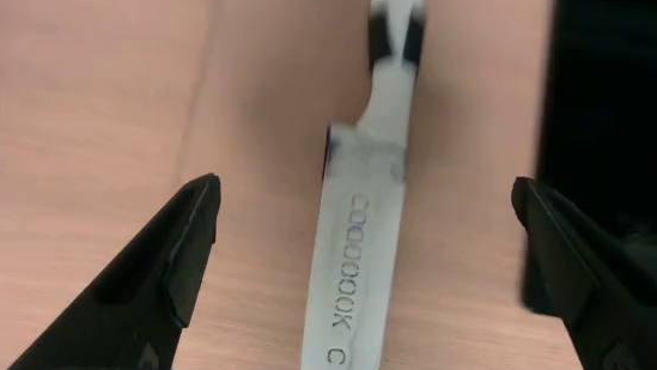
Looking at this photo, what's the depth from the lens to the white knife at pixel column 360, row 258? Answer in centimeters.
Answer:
19.3 cm.
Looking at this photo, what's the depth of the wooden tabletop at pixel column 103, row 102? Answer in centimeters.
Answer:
22.0 cm.
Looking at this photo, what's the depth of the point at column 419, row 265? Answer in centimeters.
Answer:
20.6 cm.
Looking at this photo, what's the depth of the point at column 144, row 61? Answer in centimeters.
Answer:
22.4 cm.
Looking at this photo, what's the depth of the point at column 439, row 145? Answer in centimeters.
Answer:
21.7 cm.
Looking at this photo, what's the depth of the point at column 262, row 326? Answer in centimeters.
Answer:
20.1 cm.
